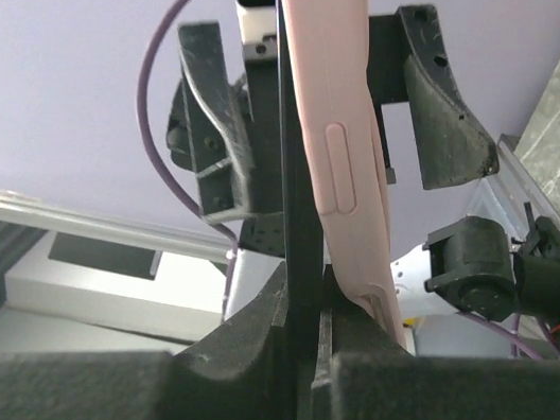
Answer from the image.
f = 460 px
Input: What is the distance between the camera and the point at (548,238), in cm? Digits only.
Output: 48.7
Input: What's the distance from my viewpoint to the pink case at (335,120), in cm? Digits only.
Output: 8.6
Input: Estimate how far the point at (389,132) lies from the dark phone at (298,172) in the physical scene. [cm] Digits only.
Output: 62.1
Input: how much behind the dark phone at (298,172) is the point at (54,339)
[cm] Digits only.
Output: 325.3
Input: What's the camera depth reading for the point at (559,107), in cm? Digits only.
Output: 53.3
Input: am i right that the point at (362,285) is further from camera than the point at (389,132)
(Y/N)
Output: N
